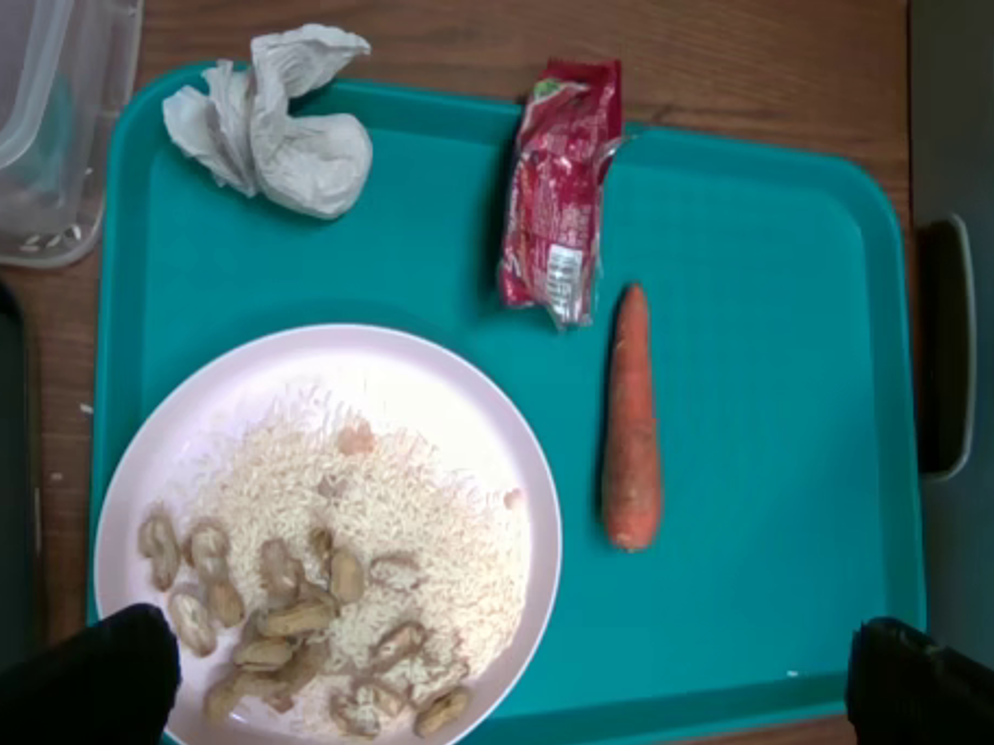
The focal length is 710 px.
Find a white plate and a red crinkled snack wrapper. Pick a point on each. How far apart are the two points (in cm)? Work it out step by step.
White plate: pixel (384, 371), depth ≈ 30.9 cm
Red crinkled snack wrapper: pixel (572, 116), depth ≈ 33.7 cm
Difference across the image ≈ 14.8 cm
Depth difference = 33.7 - 30.9 = 2.8 cm
Distance = sqrt(difference across the image^2 + depth difference^2) = sqrt(14.8^2 + 2.8^2) = 15.1 cm
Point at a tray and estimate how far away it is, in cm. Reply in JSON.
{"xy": [702, 624], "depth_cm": 36.3}
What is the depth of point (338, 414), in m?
0.307
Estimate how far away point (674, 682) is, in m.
0.355
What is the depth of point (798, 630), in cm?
38.2
